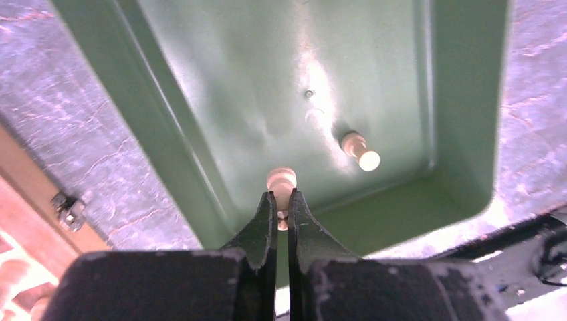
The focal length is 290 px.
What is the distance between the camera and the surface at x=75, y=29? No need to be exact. Depth: 4 inches.
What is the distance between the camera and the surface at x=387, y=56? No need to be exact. Depth: 7 inches.
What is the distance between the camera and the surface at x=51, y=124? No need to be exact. Depth: 7 inches.
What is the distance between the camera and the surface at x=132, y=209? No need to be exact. Depth: 8 inches.
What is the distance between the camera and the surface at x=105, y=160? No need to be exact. Depth: 7 inches.
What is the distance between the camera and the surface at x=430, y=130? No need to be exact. Depth: 9 inches.
